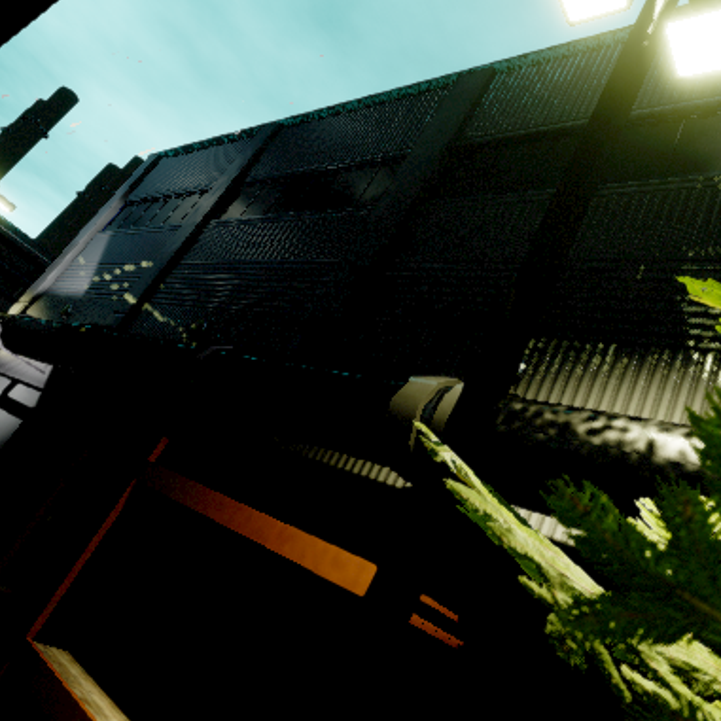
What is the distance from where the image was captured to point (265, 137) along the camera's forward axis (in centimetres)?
1853

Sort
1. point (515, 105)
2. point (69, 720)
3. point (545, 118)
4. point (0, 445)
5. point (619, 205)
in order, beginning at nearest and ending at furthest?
1. point (69, 720)
2. point (619, 205)
3. point (545, 118)
4. point (515, 105)
5. point (0, 445)

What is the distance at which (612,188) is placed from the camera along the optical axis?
28.8 feet

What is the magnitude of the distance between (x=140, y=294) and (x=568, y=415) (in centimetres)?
1378

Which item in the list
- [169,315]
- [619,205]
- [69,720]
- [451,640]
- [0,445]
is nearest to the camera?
[451,640]

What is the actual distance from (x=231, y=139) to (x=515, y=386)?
16.6m

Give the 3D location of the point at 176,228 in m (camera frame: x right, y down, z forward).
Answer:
(-5.46, -4.09, 18.76)

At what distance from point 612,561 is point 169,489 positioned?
24.9ft

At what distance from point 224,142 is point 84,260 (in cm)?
637

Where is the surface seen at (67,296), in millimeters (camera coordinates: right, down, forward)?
(-9401, -2203, 20718)

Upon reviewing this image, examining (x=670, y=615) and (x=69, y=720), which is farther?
(x=69, y=720)

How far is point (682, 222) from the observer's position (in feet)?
25.0

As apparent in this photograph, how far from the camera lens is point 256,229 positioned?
50.4 ft

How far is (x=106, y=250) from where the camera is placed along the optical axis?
69.9ft

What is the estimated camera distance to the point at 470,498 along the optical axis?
0.81m

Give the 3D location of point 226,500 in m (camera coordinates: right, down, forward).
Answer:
(-1.40, 1.46, 6.77)

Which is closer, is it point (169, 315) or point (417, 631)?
point (417, 631)

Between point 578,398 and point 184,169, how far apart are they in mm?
18839

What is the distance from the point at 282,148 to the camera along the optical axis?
17.7m

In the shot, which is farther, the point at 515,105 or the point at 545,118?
the point at 515,105

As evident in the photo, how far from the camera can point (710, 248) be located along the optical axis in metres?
7.13

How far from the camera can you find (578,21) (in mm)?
5696

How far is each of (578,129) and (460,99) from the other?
139 inches
